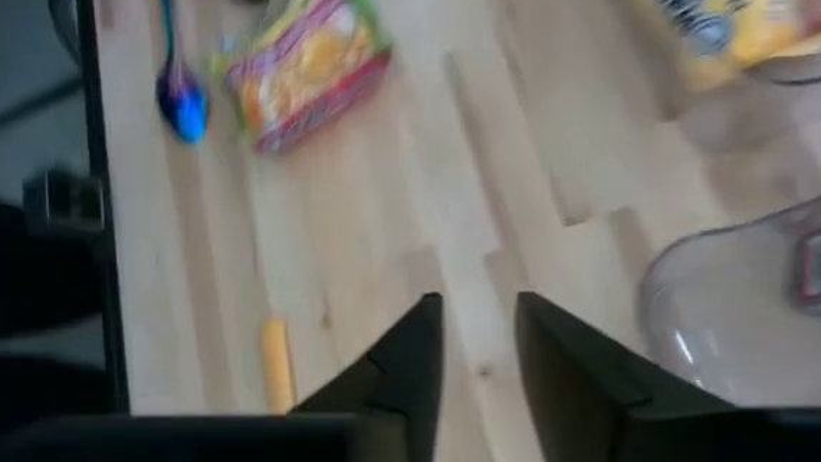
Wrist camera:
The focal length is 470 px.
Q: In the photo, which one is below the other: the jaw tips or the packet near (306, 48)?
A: The jaw tips appear below the packet near (306, 48) in the photo.
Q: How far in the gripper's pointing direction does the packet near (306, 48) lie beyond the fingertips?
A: The remaining forward travel before the fingers are even with the packet near (306, 48) is 261 millimeters.
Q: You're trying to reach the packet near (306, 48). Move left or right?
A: To center on the packet near (306, 48), the arm must translate left.
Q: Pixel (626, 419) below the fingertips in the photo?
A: Yes.
